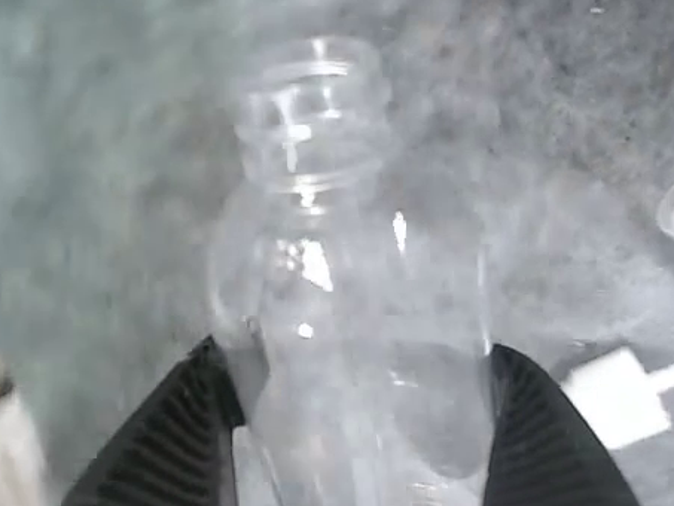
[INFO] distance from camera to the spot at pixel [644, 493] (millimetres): 197
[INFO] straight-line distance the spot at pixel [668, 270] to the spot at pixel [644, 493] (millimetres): 79
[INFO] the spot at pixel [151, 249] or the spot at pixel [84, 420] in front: spot at pixel [151, 249]
